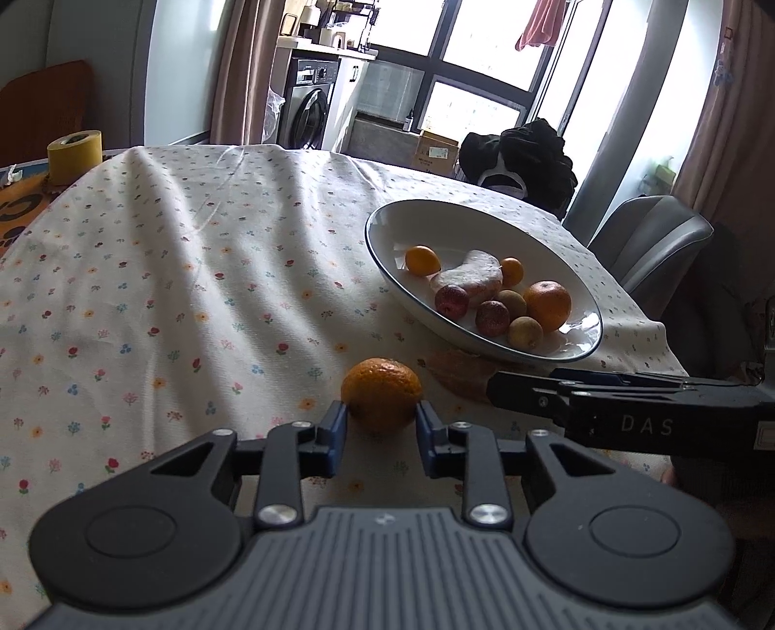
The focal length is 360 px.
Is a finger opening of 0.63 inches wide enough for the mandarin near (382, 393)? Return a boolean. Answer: False
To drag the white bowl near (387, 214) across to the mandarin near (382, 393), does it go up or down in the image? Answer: Down.
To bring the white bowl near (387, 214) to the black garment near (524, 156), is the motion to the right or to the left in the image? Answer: Right.
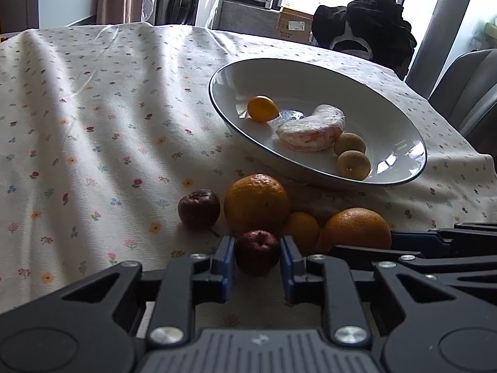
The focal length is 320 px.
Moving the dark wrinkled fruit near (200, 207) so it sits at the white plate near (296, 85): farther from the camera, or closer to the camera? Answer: Farther.
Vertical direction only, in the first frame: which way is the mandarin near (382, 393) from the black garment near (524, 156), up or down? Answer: Down.
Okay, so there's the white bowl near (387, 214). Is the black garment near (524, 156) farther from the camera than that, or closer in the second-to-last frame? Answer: Farther.
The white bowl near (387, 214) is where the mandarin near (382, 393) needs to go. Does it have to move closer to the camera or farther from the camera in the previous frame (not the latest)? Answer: Farther.
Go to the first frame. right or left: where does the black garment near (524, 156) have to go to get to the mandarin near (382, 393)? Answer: Left.
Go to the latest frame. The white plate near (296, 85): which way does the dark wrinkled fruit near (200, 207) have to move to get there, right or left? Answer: Right.
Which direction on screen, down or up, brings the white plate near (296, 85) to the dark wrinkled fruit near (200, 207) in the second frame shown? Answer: Down.
